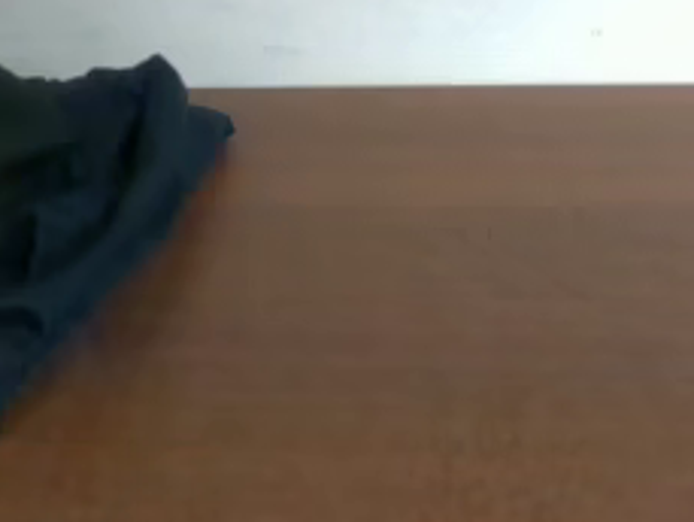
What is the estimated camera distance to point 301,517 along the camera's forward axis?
0.326 meters

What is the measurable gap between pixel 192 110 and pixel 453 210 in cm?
14.8

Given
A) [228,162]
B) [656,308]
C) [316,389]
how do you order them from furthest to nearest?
[228,162] → [656,308] → [316,389]

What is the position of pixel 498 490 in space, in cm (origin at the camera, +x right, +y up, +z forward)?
(4.9, -7.5, 34.0)

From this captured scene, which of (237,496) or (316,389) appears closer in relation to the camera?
(237,496)

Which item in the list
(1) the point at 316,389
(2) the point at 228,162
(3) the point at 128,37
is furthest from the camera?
(3) the point at 128,37

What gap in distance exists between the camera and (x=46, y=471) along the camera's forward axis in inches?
13.30

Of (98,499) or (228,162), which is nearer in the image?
(98,499)

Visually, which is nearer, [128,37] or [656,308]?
[656,308]

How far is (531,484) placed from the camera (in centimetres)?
34.3

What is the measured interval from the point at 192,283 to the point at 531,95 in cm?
27.2

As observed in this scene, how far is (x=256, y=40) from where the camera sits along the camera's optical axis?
1.993 feet

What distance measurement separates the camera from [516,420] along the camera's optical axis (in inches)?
14.53

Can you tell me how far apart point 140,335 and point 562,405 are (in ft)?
0.548

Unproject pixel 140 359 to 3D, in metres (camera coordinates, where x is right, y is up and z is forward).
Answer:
(-0.083, -0.039, 0.391)

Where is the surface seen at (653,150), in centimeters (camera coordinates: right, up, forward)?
(16.2, 6.0, 55.1)

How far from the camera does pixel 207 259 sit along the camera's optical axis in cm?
45.5

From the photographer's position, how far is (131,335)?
404mm

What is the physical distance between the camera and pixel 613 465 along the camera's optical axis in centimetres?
35.2

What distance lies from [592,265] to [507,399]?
104 millimetres

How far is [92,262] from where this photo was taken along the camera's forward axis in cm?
39.0

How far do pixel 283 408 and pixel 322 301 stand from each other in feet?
0.233

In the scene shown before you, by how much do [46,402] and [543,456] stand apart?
182 mm
